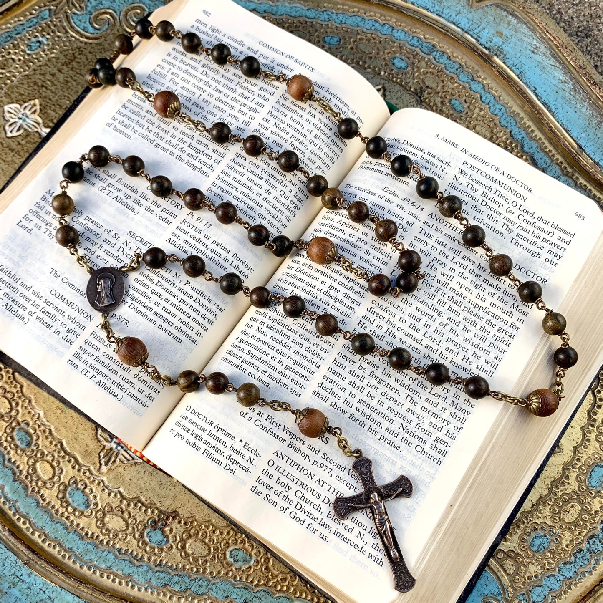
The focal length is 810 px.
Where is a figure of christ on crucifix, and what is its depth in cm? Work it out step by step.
Pixel: (379, 514)
Endpoints: (358, 457), (406, 590)
Apparent size = sqrt((406 - 358)**2 + (590 - 457)**2) = 141 px
Physical size ~ 4.9 cm
Distance from the camera = focal length * physical size / apparent size = 810 * 4.9 / 141 = 28.1 cm
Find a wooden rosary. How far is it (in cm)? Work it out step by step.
Pixel: (280, 246)
Endpoints: (90, 82), (546, 415)
Apparent size = sqrt((546 - 90)**2 + (415 - 82)**2) = 565 px
Physical size ~ 21.3 cm
Distance from the camera = focal length * physical size / apparent size = 810 * 21.3 / 565 = 30.5 cm
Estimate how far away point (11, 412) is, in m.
0.333
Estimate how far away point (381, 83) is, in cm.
36.7
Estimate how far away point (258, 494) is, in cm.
28.8
